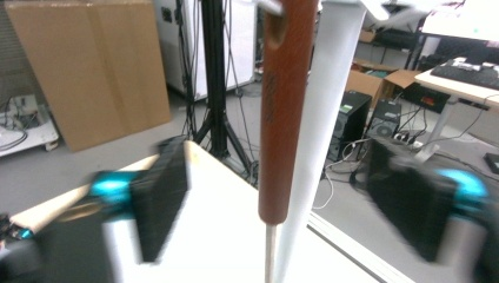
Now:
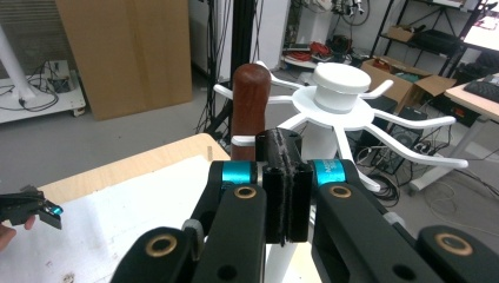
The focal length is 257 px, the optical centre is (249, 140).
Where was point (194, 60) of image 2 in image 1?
[169, 81]
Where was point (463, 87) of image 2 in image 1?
[429, 72]
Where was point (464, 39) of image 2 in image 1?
[422, 30]
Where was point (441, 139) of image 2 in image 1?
[418, 128]
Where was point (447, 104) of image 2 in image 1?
[417, 94]
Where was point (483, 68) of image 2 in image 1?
[442, 58]
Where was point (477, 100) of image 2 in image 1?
[444, 82]
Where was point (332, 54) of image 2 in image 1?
hidden
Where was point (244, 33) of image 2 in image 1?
[215, 45]
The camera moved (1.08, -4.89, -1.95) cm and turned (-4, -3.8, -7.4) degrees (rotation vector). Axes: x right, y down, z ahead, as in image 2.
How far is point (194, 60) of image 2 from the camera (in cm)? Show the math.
Same point in image 1: (169, 81)
Lens distortion: small
Corrected for the turn = (169, 81) rotated by (4, 3.8, 7.4) degrees = (195, 54)
Shift in y = 54 − 60 = -6 px, too small to triangulate
Depth ≈ 232.6 cm
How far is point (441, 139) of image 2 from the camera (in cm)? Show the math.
Same point in image 1: (418, 128)
Lens distortion: small
Corrected for the turn = (418, 128) rotated by (4, 3.8, 7.4) degrees = (445, 133)
Shift in y = 133 − 139 = -6 px, too small to triangulate
Depth ≈ 193.9 cm
